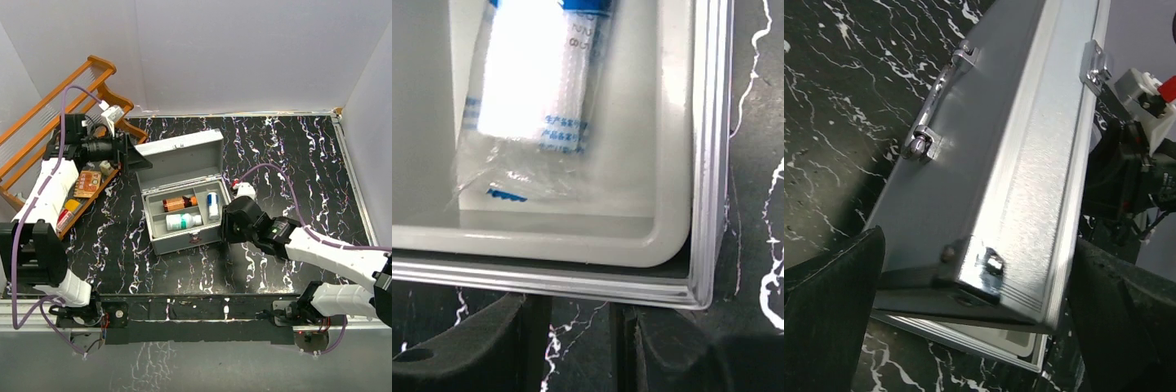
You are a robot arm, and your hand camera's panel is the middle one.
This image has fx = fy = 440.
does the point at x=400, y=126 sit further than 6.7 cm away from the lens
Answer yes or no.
yes
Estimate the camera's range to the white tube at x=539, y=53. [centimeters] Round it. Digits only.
15
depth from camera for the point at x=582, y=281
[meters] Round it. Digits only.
0.11
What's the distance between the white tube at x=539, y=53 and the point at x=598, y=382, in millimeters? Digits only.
174
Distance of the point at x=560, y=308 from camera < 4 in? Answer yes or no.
no
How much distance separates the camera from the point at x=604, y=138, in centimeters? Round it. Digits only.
15
